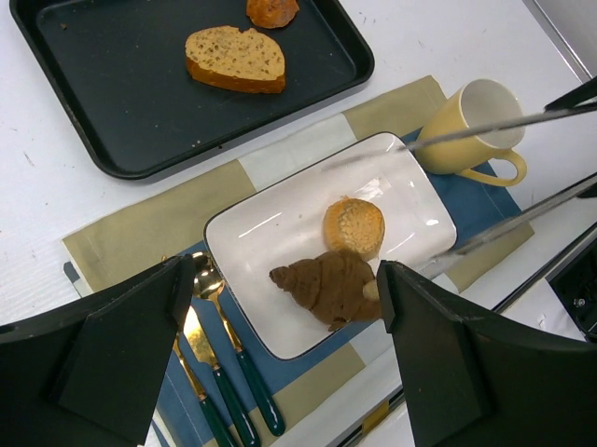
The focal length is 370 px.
Query: What does the round bun measure across?
1. 6.1 centimeters
2. 13.1 centimeters
3. 4.1 centimeters
4. 8.9 centimeters
Result: 1
Query: How far does the round bun at pixel (354, 226) sit from the brown croissant at pixel (326, 284)?
1. 1.5 centimeters
2. 3.2 centimeters
3. 6.9 centimeters
Result: 3
Query: So which is further, the black tray or the brown croissant?
1. the brown croissant
2. the black tray
Result: 2
Query: i need the depth for the round bun
1. 75.3 centimeters
2. 51.9 centimeters
3. 109.4 centimeters
4. 35.7 centimeters
Result: 4
